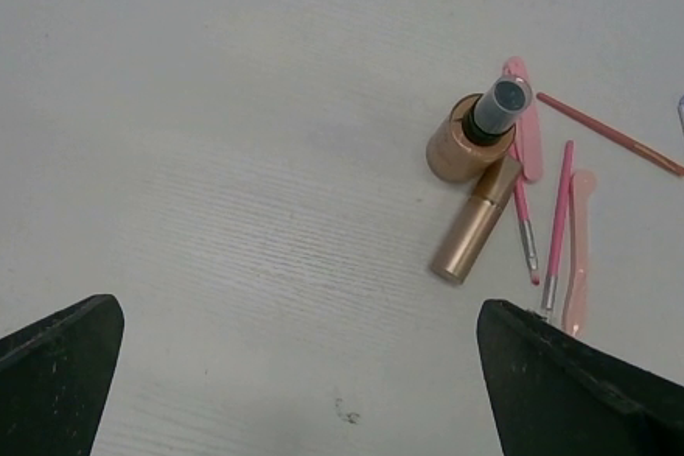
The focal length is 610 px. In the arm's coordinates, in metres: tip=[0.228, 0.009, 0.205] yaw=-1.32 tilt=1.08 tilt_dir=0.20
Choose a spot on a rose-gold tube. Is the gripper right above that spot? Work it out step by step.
Rose-gold tube: pixel (464, 242)
Going straight down, the gripper lands at: (284, 338)
Error right in the image ≈ 0.099 m
Error up in the image ≈ 0.052 m
Image right, in the arm's axes = (cos(yaw), sin(yaw)) = (cos(-1.32), sin(-1.32)) = (0.248, -0.969)
Image up, in the arm's axes = (-sin(yaw), cos(yaw)) = (0.969, 0.248)
Move = error right × image right + error up × image up = 0.099 × (0.248, -0.969) + 0.052 × (0.969, 0.248) = (0.075, -0.083) m
Target = tip + move = (0.228, 0.009) + (0.075, -0.083) = (0.303, -0.074) m
Distance to move = √(0.075² + (-0.083)²) = 0.112 m
Lined up (within 0.02 m)? 0.112 ≥ 0.02, so no
